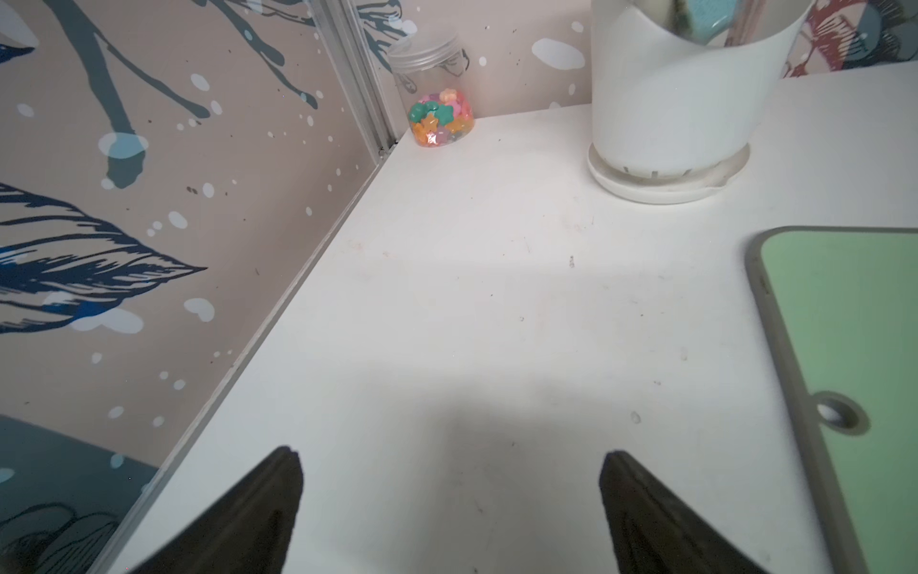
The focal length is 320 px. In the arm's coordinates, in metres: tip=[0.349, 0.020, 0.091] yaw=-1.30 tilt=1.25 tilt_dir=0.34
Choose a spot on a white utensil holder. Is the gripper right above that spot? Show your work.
White utensil holder: pixel (676, 99)
Where the gripper would land: (496, 522)
Error right in the picture ≈ 0.145 m
Error up in the picture ≈ 0.190 m
Picture right, in the arm's axes = (cos(yaw), sin(yaw)) = (cos(-1.30), sin(-1.30)) = (0.267, -0.964)
Picture up, in the arm's axes = (-sin(yaw), cos(yaw)) = (0.964, 0.267)
Move = error right × picture right + error up × picture up = 0.145 × (0.267, -0.964) + 0.190 × (0.964, 0.267) = (0.222, -0.089) m
Target = tip + move = (0.349, 0.020) + (0.222, -0.089) = (0.571, -0.069) m
Distance to move = √(0.222² + (-0.089)²) = 0.239 m
Lined up (within 0.02 m)? 0.239 ≥ 0.02, so no
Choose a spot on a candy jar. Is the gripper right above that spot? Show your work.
Candy jar: pixel (439, 112)
Where the gripper would land: (496, 522)
Error right in the picture ≈ -0.029 m
Error up in the picture ≈ 0.396 m
Picture right, in the arm's axes = (cos(yaw), sin(yaw)) = (cos(-1.30), sin(-1.30)) = (0.267, -0.964)
Picture up, in the arm's axes = (-sin(yaw), cos(yaw)) = (0.964, 0.267)
Move = error right × picture right + error up × picture up = -0.029 × (0.267, -0.964) + 0.396 × (0.964, 0.267) = (0.374, 0.134) m
Target = tip + move = (0.349, 0.020) + (0.374, 0.134) = (0.723, 0.154) m
Distance to move = √(0.374² + 0.134²) = 0.397 m
Lined up (within 0.02 m)? 0.397 ≥ 0.02, so no
